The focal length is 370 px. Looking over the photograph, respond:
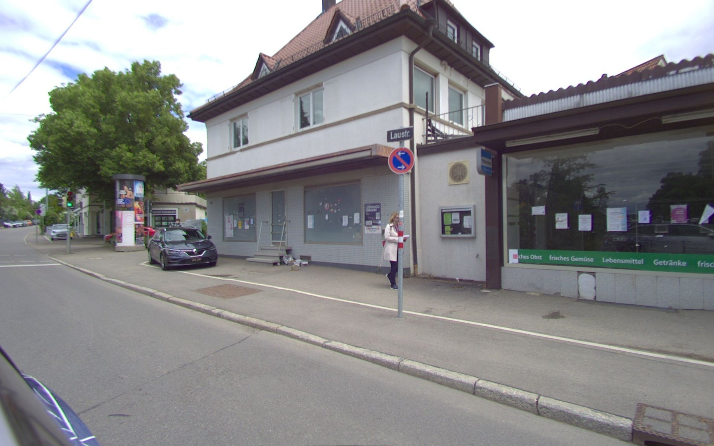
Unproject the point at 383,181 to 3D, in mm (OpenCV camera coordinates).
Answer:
(895, -1080, 10285)

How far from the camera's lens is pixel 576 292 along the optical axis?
7.24 meters

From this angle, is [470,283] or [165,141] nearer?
[470,283]

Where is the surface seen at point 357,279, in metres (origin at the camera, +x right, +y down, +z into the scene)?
(0.15, 1.48, 9.81)

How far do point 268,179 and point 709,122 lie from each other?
11.0m

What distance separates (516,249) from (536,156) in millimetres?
2067

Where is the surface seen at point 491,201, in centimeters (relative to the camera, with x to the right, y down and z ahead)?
(343, -49, 909)

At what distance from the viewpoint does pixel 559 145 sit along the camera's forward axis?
7.41 meters

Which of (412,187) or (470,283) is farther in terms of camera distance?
(412,187)

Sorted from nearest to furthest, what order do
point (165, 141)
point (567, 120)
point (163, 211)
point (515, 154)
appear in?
point (567, 120) < point (515, 154) < point (165, 141) < point (163, 211)

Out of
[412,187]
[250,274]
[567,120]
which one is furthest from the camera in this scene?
[250,274]

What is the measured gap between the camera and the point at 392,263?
8513 mm

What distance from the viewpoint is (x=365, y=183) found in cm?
1075

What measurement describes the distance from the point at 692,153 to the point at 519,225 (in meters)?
4.15

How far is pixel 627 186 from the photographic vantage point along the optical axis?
1415 cm

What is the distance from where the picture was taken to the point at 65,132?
19278 millimetres

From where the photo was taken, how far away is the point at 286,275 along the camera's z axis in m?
10.6

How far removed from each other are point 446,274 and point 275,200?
23.2 feet

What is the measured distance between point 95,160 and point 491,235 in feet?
73.5

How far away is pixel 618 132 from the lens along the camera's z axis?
6.77 meters

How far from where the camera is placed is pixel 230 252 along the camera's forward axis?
15905mm

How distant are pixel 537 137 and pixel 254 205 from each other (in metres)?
10.6

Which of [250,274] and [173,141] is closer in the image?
[250,274]
